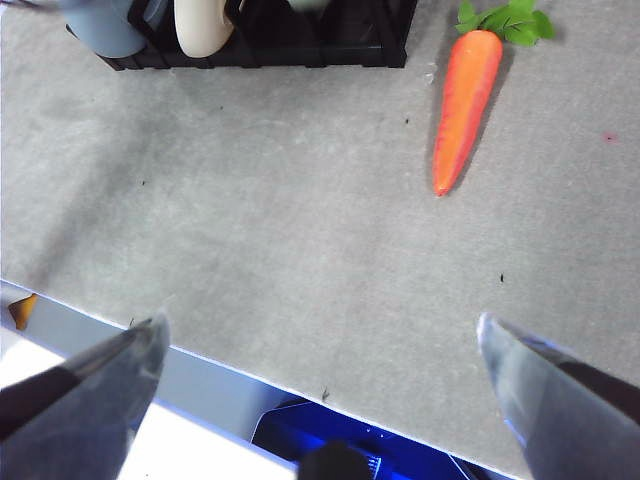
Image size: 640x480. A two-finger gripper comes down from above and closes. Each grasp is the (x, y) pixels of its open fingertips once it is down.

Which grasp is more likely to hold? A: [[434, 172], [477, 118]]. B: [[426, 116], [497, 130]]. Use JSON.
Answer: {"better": "B", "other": "too_narrow"}

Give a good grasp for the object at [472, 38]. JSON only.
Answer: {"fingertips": [[430, 121], [495, 124]]}

